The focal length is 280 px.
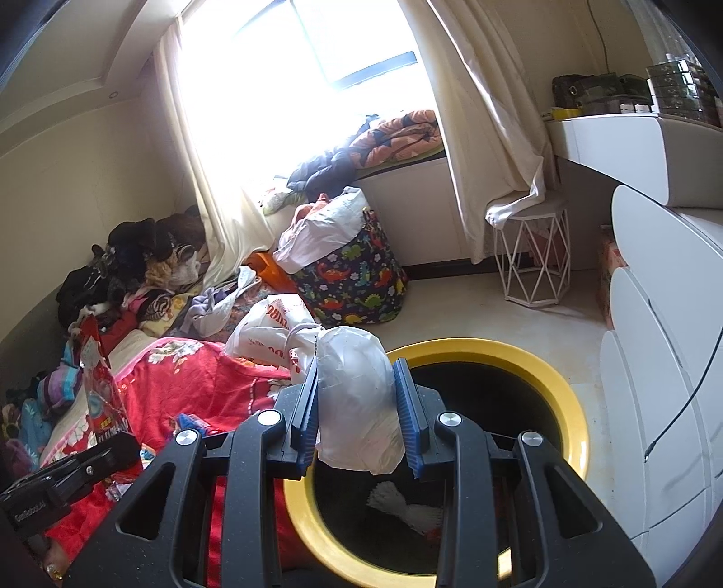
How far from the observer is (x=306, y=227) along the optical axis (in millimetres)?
1116

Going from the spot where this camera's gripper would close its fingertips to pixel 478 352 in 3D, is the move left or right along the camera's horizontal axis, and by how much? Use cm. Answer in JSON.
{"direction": "right", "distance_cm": 12.5}

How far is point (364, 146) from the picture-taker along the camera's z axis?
1.277 m

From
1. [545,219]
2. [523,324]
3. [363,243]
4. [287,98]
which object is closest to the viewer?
[545,219]

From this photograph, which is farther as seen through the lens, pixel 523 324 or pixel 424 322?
pixel 424 322

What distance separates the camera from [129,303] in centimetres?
130.5

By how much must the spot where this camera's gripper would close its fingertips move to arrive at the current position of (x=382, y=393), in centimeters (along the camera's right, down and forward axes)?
(0.8, 0.0, -2.8)

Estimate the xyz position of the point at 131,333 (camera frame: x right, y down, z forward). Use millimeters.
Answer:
(-1360, 213, 1225)

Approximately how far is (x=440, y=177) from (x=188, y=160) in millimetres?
1594

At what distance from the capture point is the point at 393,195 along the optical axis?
1.323 meters

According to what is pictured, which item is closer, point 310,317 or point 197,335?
point 310,317

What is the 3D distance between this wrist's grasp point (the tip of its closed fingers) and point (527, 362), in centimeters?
19.4

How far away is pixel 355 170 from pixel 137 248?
57.90 inches

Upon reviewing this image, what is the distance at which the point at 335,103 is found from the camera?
177.9 cm

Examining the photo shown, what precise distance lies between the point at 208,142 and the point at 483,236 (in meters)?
1.751

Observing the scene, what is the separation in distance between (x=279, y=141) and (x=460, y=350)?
244.2 cm

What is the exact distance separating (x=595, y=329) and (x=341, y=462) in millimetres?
1072

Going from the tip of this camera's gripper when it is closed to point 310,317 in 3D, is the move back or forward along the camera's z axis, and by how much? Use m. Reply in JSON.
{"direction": "forward", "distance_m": 0.044}

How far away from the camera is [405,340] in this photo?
1152 millimetres

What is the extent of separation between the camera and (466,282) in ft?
4.401

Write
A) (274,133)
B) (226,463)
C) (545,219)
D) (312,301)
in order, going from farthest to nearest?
(274,133) > (312,301) > (545,219) > (226,463)

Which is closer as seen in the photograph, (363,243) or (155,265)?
(363,243)

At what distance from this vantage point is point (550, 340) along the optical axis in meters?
0.810

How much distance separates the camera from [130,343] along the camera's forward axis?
39.64 inches

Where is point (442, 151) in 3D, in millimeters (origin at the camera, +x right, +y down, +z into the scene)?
(376, -668, 1110)

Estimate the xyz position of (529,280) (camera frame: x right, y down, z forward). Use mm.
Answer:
(760, -74, 1079)

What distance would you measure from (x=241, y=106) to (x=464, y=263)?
8.103ft
